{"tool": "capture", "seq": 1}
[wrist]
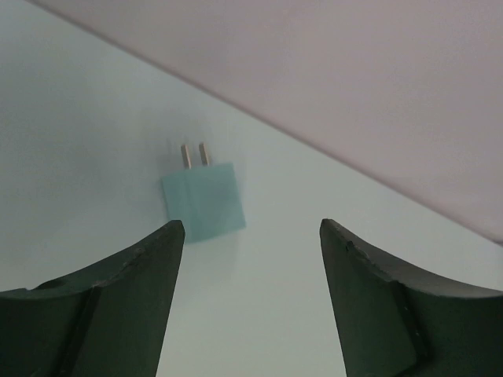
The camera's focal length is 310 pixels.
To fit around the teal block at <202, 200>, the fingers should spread 44 millimetres.
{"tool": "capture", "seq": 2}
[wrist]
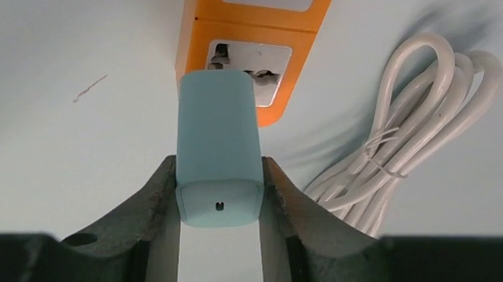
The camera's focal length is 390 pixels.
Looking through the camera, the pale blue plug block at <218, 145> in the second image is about 120 millimetres away.
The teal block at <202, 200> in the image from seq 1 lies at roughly 173 millimetres from the camera.
